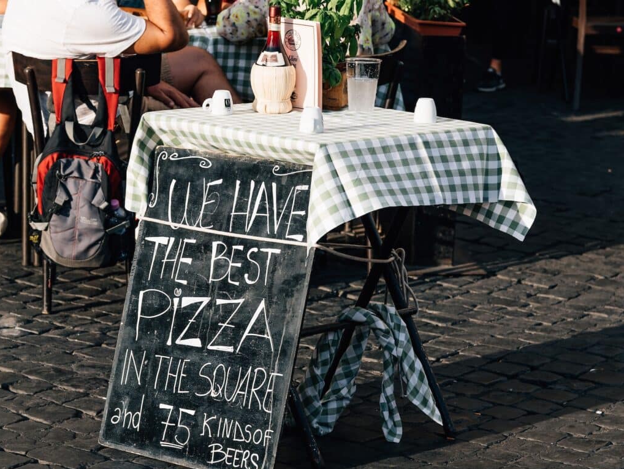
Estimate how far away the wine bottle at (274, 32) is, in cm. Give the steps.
Opposite edges: (278, 6), (262, 66)
Physical size ≈ 22.1 cm
Apparent size = √((278 − 262)² + (66 − 6)²) = 62 px
Focal length ≈ 2290 px
Distance = focal length × physical size ÷ apparent size = 2290 × 22.1 ÷ 62 = 816.3 cm
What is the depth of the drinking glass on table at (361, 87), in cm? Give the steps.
Opposite edges: (363, 57), (363, 111)
Physical size ≈ 19.9 cm
Apparent size = 111 − 57 = 54 px
Distance = focal length × physical size ÷ apparent size = 2290 × 19.9 ÷ 54 = 843.9 cm
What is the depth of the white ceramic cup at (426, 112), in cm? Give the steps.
Opposite edges: (425, 97), (425, 123)
Physical size ≈ 9.2 cm
Apparent size = 123 − 97 = 26 px
Distance = focal length × physical size ÷ apparent size = 2290 × 9.2 ÷ 26 = 810.3 cm
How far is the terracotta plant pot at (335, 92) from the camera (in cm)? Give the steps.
Opposite edges: (341, 66), (341, 110)
Physical size ≈ 16.6 cm
Apparent size = 110 − 66 = 44 px
Distance = focal length × physical size ÷ apparent size = 2290 × 16.6 ÷ 44 = 864.0 cm
